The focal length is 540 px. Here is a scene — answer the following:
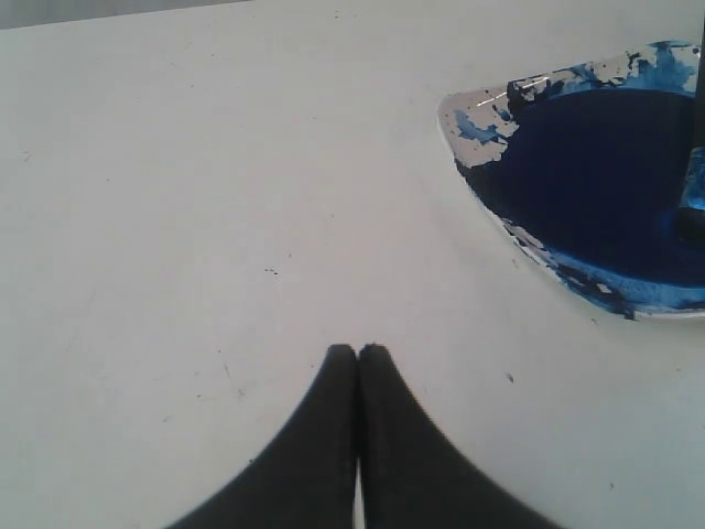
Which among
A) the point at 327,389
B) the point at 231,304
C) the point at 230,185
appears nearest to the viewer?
the point at 327,389

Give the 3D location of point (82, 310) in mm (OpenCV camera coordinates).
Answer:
(-153, 40, 310)

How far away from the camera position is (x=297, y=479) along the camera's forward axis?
0.069 metres

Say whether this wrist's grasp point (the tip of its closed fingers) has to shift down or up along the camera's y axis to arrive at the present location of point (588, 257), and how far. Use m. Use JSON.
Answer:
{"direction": "up", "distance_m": 0.023}

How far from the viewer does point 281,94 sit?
478 mm

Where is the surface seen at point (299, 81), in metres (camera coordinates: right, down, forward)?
(-0.047, -0.145, 0.493)

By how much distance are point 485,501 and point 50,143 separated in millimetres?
485

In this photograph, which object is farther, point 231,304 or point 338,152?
point 338,152

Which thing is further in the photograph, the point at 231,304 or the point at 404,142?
the point at 404,142

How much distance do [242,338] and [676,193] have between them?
0.270 meters

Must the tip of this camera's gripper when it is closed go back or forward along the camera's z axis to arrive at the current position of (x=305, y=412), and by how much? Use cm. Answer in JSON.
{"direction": "back", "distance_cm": 3.2}

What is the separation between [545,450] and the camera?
22.8cm

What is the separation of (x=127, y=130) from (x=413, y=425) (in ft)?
1.448

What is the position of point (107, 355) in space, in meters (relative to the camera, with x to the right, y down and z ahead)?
(-0.127, 0.060, 0.285)

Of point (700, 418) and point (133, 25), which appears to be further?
point (133, 25)

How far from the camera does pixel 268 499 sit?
0.210ft

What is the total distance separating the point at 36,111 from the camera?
1.639 feet

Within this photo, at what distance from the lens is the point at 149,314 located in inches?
11.92

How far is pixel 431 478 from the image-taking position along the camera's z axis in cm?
7.0

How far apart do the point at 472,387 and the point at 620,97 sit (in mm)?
279

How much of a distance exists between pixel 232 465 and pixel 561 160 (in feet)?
0.900

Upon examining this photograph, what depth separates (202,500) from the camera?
0.227 metres

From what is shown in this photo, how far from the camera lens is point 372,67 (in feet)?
1.630

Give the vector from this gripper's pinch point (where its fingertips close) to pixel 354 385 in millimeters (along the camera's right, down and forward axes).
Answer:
(-1, -6, -24)

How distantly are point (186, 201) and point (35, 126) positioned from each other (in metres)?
0.204

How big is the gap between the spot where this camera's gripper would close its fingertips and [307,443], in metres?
0.042

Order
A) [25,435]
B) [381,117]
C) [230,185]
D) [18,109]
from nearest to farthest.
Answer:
1. [25,435]
2. [230,185]
3. [381,117]
4. [18,109]
